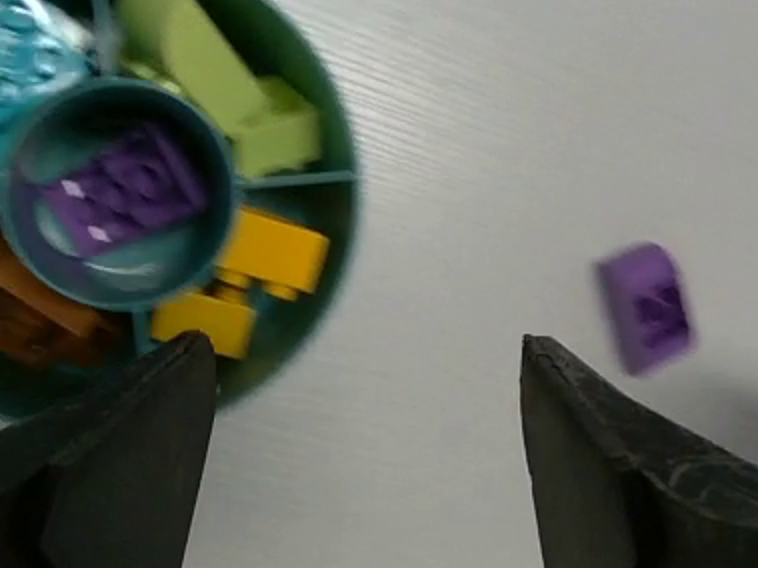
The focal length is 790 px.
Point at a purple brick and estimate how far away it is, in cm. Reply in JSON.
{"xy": [641, 277], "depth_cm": 38.5}
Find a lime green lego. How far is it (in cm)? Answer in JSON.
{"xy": [175, 41], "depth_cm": 23.0}
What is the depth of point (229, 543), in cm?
35.0
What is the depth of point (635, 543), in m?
0.077
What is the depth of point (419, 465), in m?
0.377
